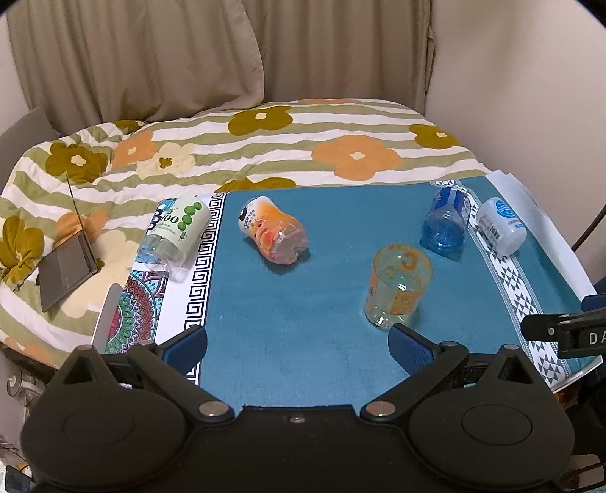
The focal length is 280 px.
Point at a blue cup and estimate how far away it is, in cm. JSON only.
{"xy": [447, 223], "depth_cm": 33.0}
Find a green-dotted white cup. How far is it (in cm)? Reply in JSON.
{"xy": [176, 235], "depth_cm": 33.5}
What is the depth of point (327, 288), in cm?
34.0
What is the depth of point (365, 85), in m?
1.298
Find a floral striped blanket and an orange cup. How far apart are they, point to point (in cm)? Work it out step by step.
Floral striped blanket: pixel (265, 144), depth ~ 92.7 cm
Orange cup: pixel (274, 235), depth ~ 32.4 cm
Difference in the image plane ~ 39.3 cm
Depth difference = 92.7 - 32.4 = 60.3 cm
Straight-line distance = sqrt(difference in the image plane**2 + depth difference**2) = sqrt(39.3**2 + 60.3**2) = 72.0 cm
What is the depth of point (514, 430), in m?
0.042
